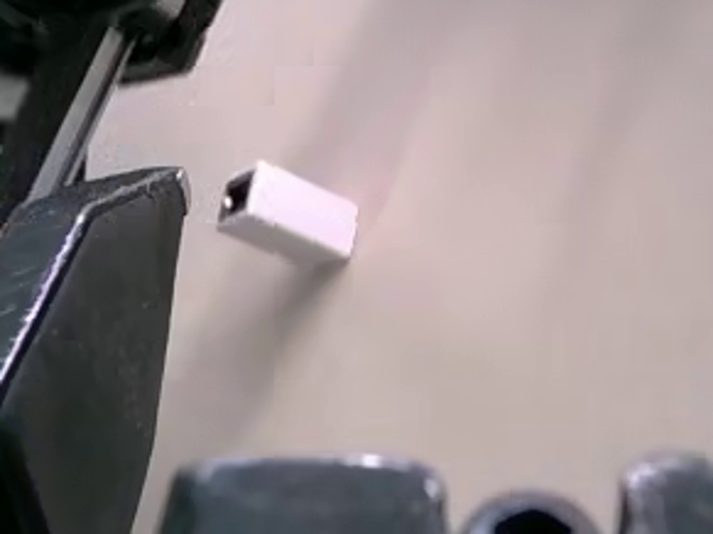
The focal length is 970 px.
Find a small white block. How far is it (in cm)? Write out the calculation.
Position in the image: (275, 209)
Edges: (224, 189), (352, 244)
Apparent size = sqrt((352 - 224)^2 + (244 - 189)^2) = 139 px
Actual size: about 3.9 cm
Distance = focal length * actual size / apparent size = 970 * 3.9 / 139 = 27.2 cm
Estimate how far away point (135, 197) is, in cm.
8.6
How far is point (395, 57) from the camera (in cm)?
30.8
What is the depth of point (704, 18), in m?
0.205
